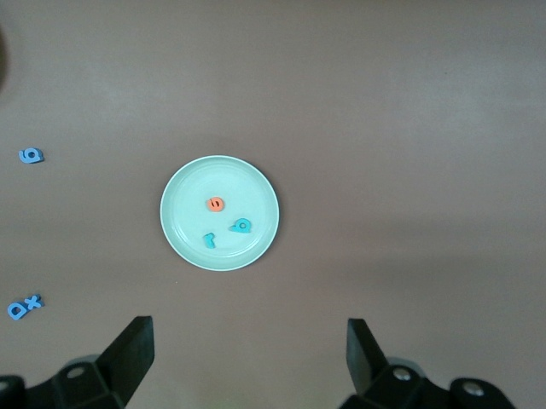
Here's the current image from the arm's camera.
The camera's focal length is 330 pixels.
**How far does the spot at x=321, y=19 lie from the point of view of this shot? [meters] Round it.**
I'd say 0.52 meters.

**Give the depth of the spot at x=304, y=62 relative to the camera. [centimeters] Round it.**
54 centimeters.

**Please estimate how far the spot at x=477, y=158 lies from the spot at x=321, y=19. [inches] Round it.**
Best guess: 14 inches.

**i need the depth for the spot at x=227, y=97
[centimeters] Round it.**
Estimated at 54 centimeters.

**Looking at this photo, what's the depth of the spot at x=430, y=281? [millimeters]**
About 603 millimeters.

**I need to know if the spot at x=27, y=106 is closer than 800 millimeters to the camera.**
yep

